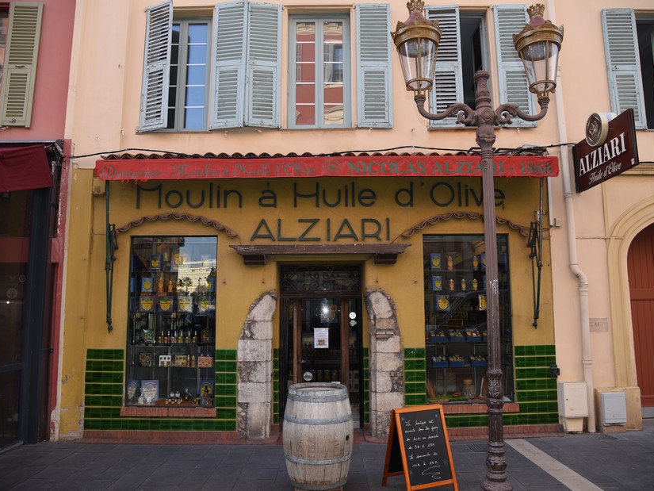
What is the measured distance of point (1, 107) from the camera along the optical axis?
25.0 feet

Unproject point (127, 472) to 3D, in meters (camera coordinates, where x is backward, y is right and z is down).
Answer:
(-5.76, -2.33, 2.64)

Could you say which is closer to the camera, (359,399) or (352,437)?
(352,437)

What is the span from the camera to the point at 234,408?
704 cm

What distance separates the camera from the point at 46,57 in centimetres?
783

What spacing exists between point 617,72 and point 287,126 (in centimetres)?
532

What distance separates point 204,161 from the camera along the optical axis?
6773 mm

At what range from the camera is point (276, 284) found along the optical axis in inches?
289

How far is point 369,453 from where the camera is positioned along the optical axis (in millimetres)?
6375

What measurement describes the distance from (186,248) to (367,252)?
109 inches

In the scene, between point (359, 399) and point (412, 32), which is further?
point (359, 399)

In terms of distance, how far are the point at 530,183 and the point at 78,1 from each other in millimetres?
7642

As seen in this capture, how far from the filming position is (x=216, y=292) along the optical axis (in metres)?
7.32

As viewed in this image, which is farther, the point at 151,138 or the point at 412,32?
the point at 151,138

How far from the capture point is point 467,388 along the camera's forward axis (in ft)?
24.4

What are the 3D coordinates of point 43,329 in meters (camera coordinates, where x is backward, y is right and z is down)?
(-7.05, -4.04, 1.20)

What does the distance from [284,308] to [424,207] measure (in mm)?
2671

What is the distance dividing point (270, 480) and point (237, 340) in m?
2.21

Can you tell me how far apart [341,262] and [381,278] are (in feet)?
2.41

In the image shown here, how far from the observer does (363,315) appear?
7410 mm

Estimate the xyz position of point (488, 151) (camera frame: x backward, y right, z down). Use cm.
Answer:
(-498, 165, -95)
